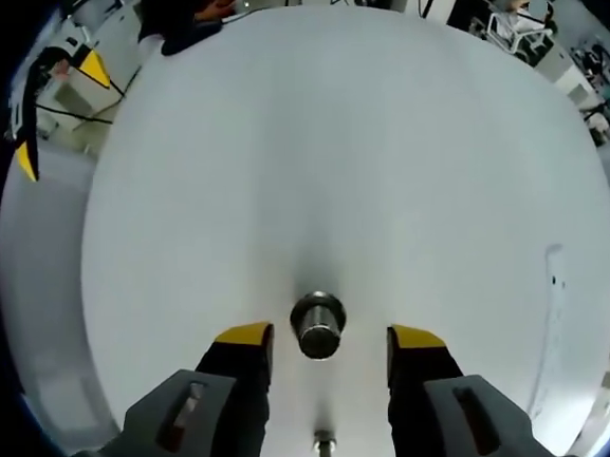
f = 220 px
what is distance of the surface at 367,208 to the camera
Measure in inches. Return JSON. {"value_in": 6.5}
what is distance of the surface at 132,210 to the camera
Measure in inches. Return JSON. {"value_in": 7.1}
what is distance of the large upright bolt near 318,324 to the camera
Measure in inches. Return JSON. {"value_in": 3.6}
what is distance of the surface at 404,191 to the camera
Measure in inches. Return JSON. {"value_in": 6.6}
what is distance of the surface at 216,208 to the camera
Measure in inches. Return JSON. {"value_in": 6.8}
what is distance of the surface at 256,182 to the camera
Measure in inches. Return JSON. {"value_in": 6.9}
